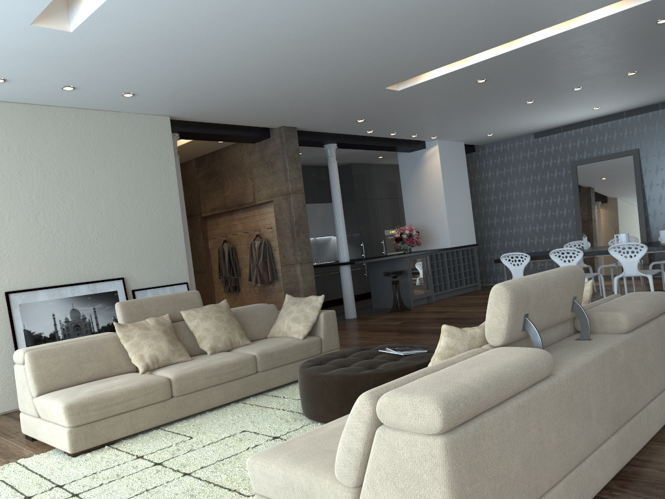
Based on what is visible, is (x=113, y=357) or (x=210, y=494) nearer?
(x=210, y=494)

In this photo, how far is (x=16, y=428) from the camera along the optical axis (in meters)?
4.80

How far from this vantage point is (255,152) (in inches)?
341

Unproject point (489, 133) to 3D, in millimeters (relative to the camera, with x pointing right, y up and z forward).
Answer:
(2990, 2201, 10934)

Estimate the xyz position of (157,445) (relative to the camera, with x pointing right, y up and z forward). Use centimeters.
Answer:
(-115, -129, 380)

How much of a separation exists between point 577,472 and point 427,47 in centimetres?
439

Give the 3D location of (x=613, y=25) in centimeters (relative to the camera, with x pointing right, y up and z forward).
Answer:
(273, 217, 560)

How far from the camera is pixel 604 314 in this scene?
2.82m

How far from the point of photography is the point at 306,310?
5.44m

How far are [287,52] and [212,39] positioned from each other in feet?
2.51

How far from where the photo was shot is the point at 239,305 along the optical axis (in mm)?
9459

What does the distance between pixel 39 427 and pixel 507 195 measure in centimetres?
1004

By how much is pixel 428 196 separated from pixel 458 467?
385 inches

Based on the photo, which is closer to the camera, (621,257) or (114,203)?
(114,203)

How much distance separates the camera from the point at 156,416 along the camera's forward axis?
4157mm

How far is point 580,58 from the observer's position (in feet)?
21.7

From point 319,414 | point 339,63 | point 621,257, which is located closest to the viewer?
point 319,414

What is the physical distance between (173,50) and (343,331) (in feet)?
15.0

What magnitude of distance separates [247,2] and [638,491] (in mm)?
3780

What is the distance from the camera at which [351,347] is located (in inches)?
266

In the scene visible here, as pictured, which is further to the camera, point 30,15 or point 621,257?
point 621,257

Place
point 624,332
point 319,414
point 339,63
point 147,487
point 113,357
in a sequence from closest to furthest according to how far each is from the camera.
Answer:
point 624,332
point 147,487
point 319,414
point 113,357
point 339,63

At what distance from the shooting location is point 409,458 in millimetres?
1730
